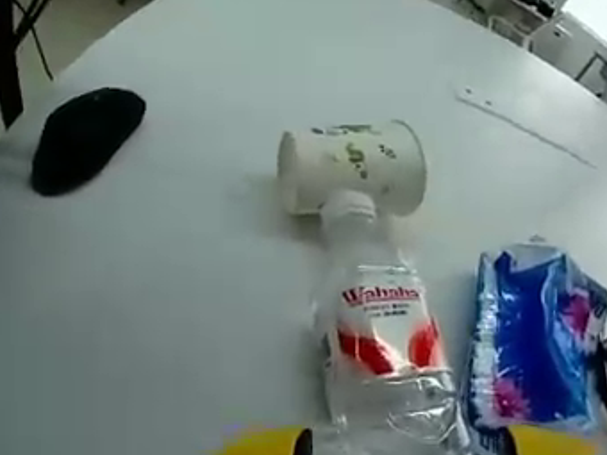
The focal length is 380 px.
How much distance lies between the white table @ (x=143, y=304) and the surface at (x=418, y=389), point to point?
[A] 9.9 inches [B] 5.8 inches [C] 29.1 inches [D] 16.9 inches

[B] 5.8 inches

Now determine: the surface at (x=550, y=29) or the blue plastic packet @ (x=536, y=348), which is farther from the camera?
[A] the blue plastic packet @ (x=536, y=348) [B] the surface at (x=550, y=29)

[B] the surface at (x=550, y=29)

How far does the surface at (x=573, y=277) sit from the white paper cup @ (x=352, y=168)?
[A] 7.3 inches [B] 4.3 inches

[A] 7.3 inches

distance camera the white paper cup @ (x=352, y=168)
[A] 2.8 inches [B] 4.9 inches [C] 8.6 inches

[C] 8.6 inches

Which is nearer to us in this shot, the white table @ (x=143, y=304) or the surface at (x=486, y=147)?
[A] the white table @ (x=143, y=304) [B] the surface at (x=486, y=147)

[A] the white table @ (x=143, y=304)

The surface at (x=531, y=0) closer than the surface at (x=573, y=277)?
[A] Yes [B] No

[B] No

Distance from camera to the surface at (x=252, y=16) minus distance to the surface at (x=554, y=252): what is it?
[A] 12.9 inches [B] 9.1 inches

[B] 9.1 inches

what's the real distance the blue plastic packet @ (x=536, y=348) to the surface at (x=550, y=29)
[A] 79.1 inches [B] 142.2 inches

[B] 142.2 inches

